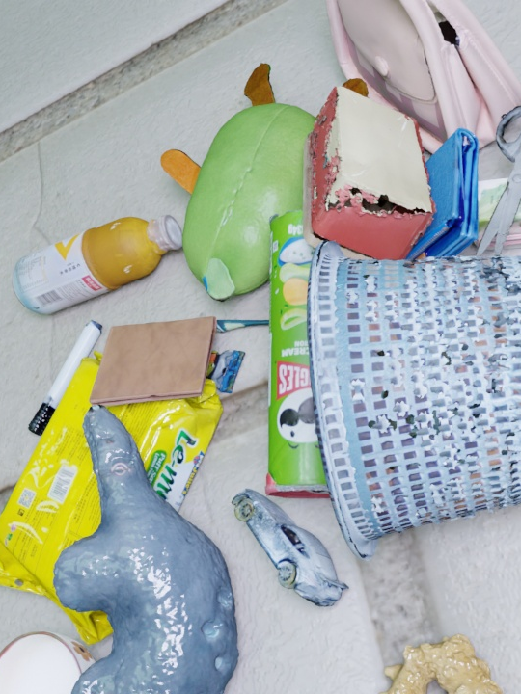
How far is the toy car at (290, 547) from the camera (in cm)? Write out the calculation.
Edge pixels: (249, 489), (327, 606)
Actual size ≈ 11.2 cm
Size in pixels = √((327 − 249)² + (606 − 489)²) = 141 px
Focal length ≈ 890 px
Depth = focal length × actual size ÷ size in pixels = 890 × 11.2 ÷ 141 = 70.7 cm
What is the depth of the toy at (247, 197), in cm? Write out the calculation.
Edge pixels: (182, 241), (315, 119)
Actual size ≈ 17.3 cm
Size in pixels = √((315 − 182)² + (241 − 119)²) = 180 px
Depth = focal length × actual size ÷ size in pixels = 890 × 17.3 ÷ 180 = 85.5 cm
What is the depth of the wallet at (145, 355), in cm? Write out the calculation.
Edge pixels: (91, 402), (214, 318)
Actual size ≈ 13.5 cm
Size in pixels = √((214 − 91)² + (402 − 318)²) = 149 px
Depth = focal length × actual size ÷ size in pixels = 890 × 13.5 ÷ 149 = 80.6 cm
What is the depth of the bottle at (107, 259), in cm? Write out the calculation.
Edge pixels: (16, 295), (180, 226)
Actual size ≈ 18.6 cm
Size in pixels = √((180 − 16)² + (295 − 226)²) = 178 px
Depth = focal length × actual size ÷ size in pixels = 890 × 18.6 ÷ 178 = 93.0 cm
